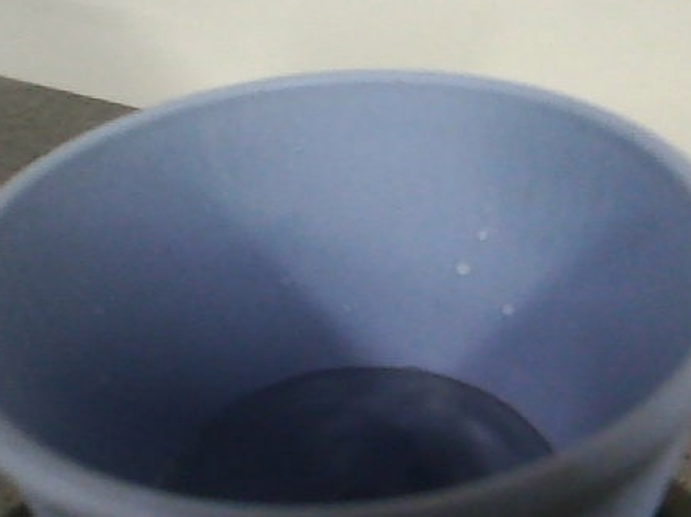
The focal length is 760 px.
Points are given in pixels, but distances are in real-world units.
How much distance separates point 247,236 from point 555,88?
25.0 centimetres

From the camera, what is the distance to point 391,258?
5.54 inches

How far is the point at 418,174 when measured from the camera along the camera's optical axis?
134 mm

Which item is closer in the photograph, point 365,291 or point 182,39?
point 365,291

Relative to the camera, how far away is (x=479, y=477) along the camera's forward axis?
138 millimetres

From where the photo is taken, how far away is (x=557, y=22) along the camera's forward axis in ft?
1.09

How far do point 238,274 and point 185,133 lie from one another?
26mm

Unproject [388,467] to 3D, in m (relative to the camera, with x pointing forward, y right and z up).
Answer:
(0.143, 0.008, -0.039)

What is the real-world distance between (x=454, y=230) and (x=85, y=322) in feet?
0.21

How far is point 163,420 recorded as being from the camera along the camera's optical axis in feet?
0.40

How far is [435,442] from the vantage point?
0.14m

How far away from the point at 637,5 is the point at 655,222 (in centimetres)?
25.3

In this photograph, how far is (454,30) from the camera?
1.139 ft

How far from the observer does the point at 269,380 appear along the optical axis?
140 millimetres

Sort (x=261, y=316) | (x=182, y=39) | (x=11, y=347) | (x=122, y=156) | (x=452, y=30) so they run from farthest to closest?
(x=182, y=39), (x=452, y=30), (x=261, y=316), (x=122, y=156), (x=11, y=347)

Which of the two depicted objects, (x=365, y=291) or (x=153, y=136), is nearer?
(x=153, y=136)

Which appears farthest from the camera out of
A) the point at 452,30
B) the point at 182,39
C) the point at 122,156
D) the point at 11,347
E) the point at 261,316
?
the point at 182,39

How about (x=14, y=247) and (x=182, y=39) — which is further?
(x=182, y=39)

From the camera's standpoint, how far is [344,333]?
0.15 meters

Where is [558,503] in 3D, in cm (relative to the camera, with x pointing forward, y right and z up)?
(5.9, 1.7, -1.9)

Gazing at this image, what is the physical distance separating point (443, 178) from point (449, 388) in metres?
0.04

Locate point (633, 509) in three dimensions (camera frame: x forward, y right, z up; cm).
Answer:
(6.9, 2.6, -2.3)

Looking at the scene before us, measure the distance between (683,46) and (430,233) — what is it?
0.24 metres
